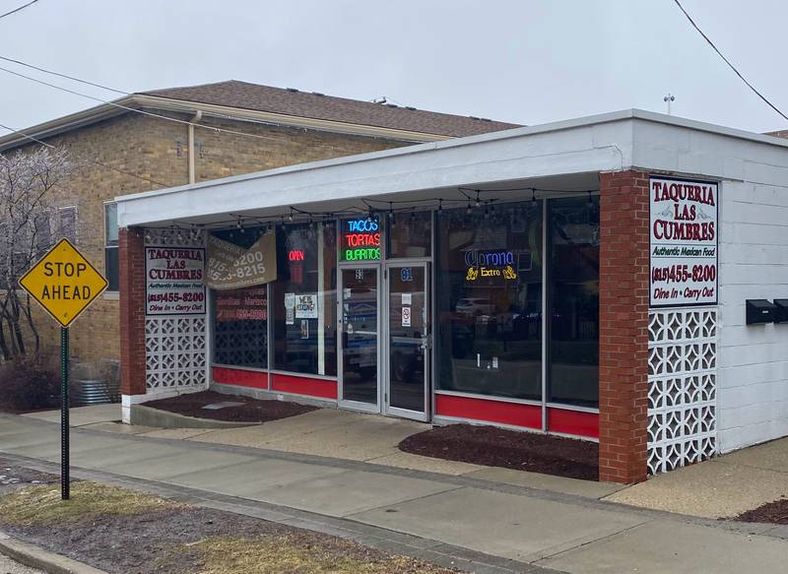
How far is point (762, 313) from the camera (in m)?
9.320
